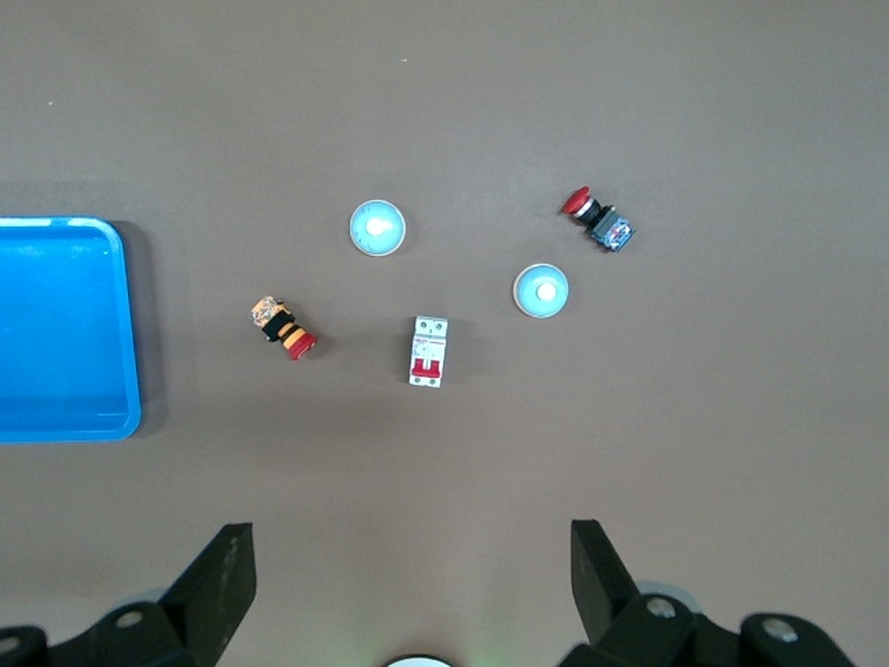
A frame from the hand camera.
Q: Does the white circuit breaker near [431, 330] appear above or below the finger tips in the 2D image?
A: above
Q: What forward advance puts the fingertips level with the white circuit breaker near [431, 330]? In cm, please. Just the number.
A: 44.6
